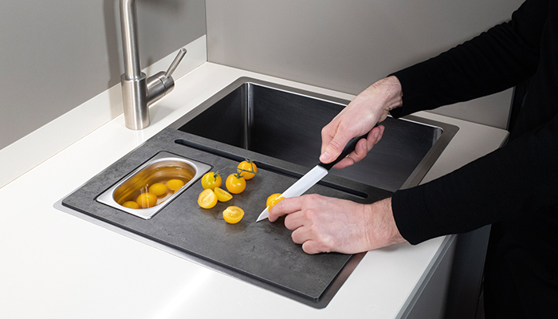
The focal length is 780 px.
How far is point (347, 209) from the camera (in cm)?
103.6
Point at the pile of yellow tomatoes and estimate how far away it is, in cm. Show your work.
Pixel: (231, 187)
Edges: (209, 208), (252, 162)
Size in the image = √((252 − 209)² + (208 − 162)²) = 63 px
True size ≈ 9.0 cm
Distance = focal length × true size / size in the image = 780 × 9.0 / 63 = 111.4 cm
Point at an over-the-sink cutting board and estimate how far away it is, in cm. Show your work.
Pixel: (218, 234)
Edges: (88, 182), (344, 263)
Size in the image = √((344 − 88)² + (263 − 182)²) = 269 px
True size ≈ 35.9 cm
Distance = focal length × true size / size in the image = 780 × 35.9 / 269 = 104.1 cm
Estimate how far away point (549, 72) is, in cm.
105.1
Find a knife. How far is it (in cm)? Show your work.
Pixel: (313, 175)
Edges: (256, 221), (367, 133)
Size in the image = √((367 − 256)² + (221 − 133)²) = 142 px
True size ≈ 20.1 cm
Distance = focal length × true size / size in the image = 780 × 20.1 / 142 = 110.4 cm
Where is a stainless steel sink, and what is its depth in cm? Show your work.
Pixel: (302, 130)
Edges: (185, 116), (436, 156)
Size in the image = √((436 − 185)² + (156 − 116)²) = 254 px
True size ≈ 46.5 cm
Distance = focal length × true size / size in the image = 780 × 46.5 / 254 = 142.8 cm
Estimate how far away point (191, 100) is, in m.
1.39
